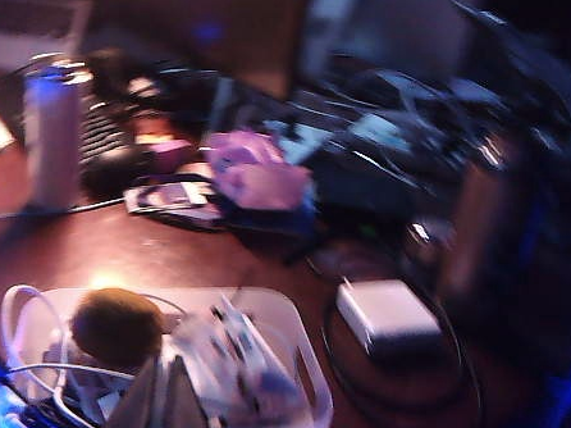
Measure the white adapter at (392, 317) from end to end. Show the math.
True size ≈ 9.1 cm
Edges: (345, 317), (435, 317)
Apparent size = 435 − 345 = 90 px
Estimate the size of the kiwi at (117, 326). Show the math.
True size ≈ 6.8 cm
Edges: (78, 306), (159, 347)
Apparent size = √((159 − 78)² + (347 − 306)²) = 91 px
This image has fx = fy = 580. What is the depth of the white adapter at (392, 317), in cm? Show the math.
Distance from the camera = focal length × true size / apparent size = 580 × 9.1 / 90 = 58.6 cm
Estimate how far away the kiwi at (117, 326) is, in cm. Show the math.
Distance from the camera = focal length × true size / apparent size = 580 × 6.8 / 91 = 43.3 cm
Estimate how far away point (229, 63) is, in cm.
97.8
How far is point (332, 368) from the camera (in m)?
0.551
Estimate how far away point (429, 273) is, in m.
0.672
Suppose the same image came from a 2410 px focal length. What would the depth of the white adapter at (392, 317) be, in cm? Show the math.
Distance from the camera = focal length × true size / apparent size = 2410 × 9.1 / 90 = 243.7 cm
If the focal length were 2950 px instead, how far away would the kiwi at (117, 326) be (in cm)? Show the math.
Distance from the camera = focal length × true size / apparent size = 2950 × 6.8 / 91 = 220.4 cm
